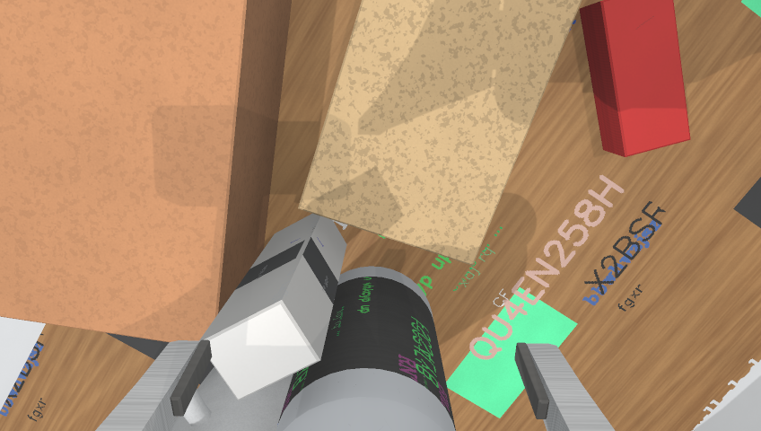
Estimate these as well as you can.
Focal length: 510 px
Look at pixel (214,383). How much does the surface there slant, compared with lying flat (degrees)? 87 degrees
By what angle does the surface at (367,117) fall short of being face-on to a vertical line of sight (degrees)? 0 degrees
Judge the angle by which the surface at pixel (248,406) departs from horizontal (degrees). 89 degrees
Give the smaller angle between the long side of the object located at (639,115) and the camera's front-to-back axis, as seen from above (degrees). 17 degrees
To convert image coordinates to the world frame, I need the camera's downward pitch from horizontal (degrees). 75 degrees
